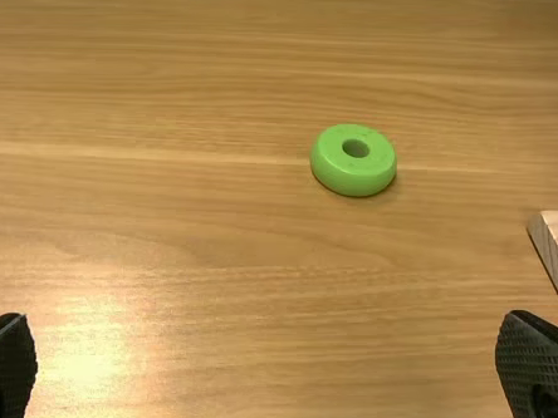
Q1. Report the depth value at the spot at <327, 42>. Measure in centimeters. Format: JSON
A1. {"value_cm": 42.3}

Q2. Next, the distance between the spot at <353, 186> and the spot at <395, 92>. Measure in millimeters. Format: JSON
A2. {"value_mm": 129}

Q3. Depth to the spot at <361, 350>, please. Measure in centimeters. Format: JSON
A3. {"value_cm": 23.1}

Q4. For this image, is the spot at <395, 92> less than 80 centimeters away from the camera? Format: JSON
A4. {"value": true}

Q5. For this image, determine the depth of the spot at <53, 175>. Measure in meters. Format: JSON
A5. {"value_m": 0.282}

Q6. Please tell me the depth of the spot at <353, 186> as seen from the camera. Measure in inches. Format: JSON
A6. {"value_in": 11.4}

